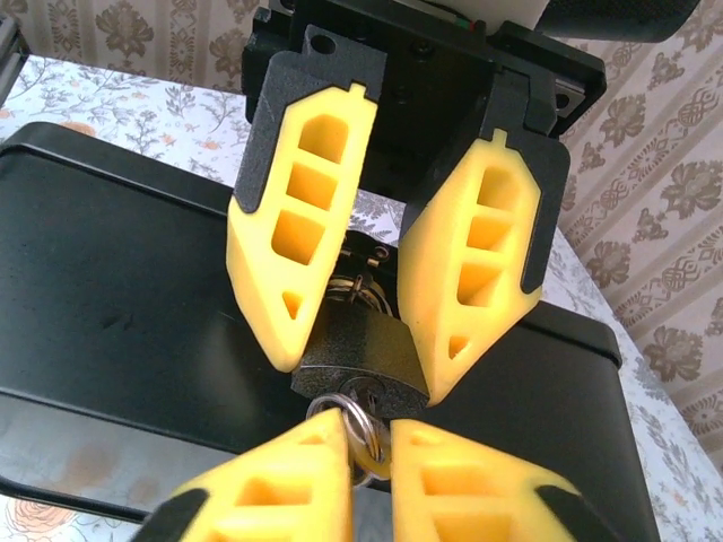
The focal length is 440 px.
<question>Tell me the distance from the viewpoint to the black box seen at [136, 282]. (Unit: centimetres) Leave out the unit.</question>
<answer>12.8</answer>
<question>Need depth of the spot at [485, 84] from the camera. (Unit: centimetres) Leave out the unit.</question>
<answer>11.5</answer>
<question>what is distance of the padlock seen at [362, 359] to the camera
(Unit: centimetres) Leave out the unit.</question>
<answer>9.8</answer>
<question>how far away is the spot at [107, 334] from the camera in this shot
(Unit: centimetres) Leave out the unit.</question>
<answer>11.6</answer>
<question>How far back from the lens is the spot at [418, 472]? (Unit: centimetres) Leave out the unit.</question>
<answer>6.9</answer>
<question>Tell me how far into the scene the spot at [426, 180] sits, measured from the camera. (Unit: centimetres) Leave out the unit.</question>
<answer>14.8</answer>
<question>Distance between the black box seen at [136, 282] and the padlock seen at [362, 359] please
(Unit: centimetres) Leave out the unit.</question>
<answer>7.4</answer>
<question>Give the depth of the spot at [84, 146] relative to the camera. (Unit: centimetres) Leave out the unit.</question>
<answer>14.8</answer>
